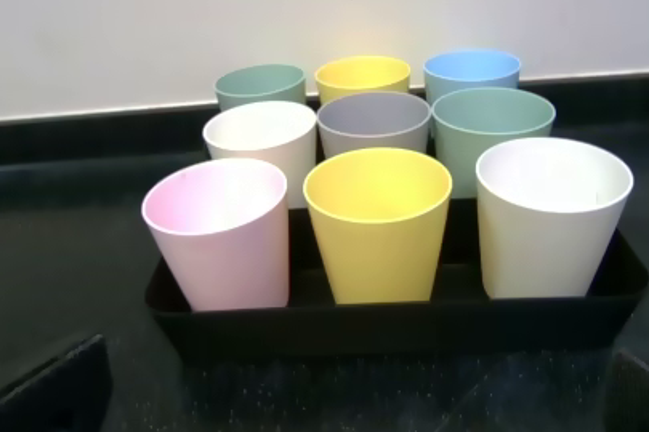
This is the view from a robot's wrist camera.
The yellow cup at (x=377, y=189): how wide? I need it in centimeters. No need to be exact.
7 cm.

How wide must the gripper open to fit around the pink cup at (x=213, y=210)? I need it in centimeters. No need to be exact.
7 cm.

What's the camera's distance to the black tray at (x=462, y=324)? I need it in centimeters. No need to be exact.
27 cm.

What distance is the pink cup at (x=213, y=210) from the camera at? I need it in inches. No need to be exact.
12 in.

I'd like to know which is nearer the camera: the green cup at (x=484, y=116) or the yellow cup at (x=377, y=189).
The yellow cup.

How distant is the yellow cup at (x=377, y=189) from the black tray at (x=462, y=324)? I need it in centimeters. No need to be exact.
9 cm.

